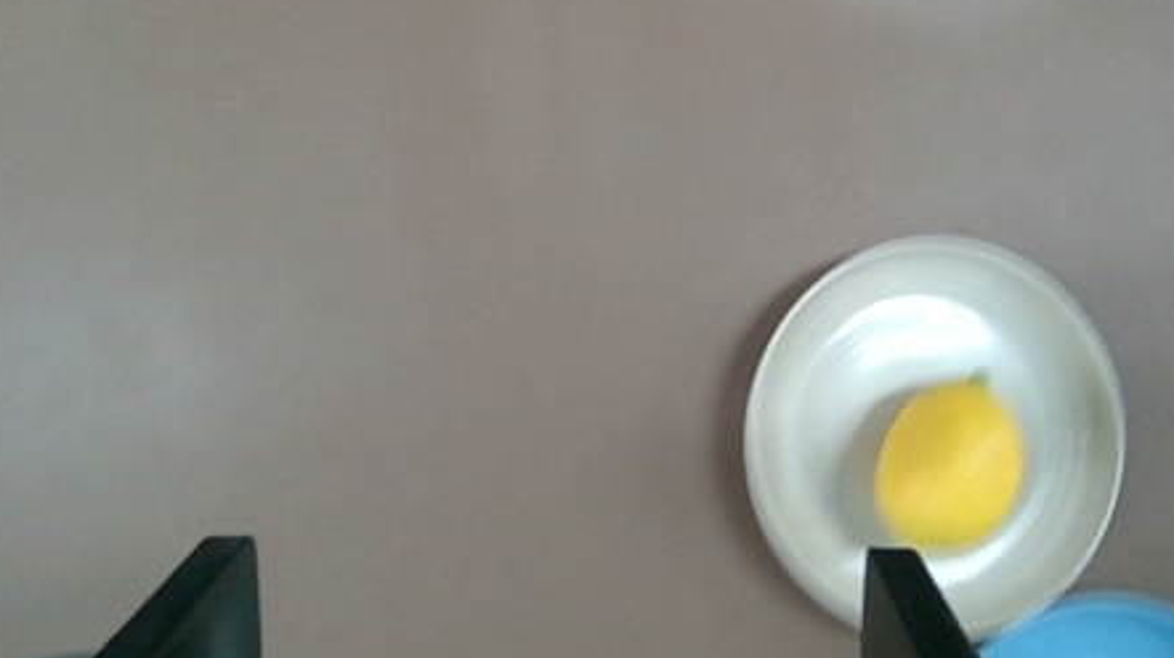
Q: How wide is the lemon, for grasping purposes? In m, please.
A: 0.069 metres
Q: depth from camera for the lemon
In m, please.
A: 0.481 metres
